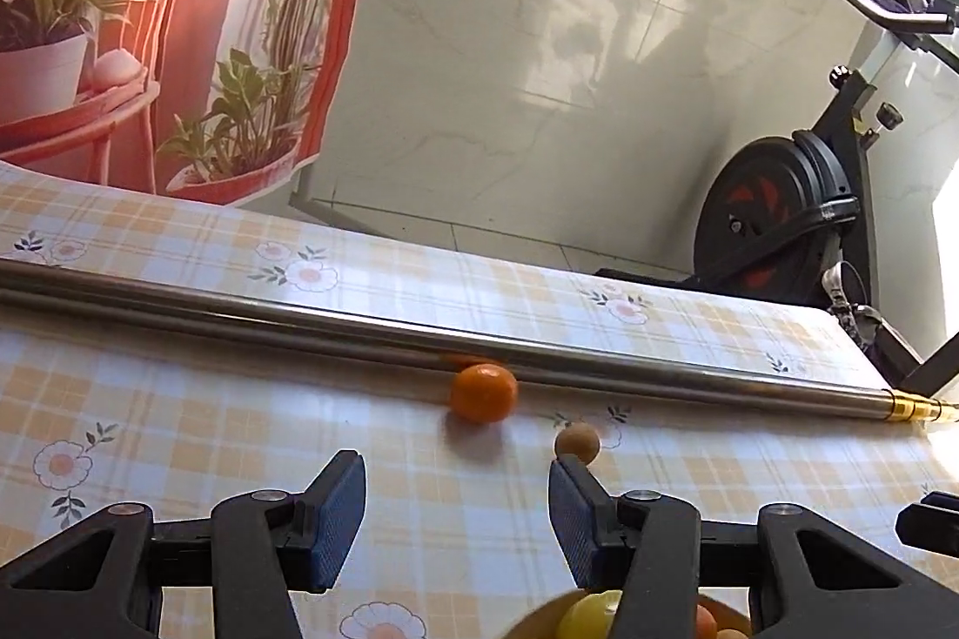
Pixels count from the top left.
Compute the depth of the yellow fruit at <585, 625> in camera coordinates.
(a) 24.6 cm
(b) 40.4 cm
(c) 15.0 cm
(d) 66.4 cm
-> (a)
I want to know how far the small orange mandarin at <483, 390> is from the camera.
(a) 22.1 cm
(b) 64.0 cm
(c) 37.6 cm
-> (c)
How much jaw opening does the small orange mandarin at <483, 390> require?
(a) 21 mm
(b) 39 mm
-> (b)
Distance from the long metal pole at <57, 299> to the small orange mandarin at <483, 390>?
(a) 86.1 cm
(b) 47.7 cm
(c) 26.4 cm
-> (c)
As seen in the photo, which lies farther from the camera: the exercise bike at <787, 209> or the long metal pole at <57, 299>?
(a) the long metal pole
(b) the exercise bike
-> (b)
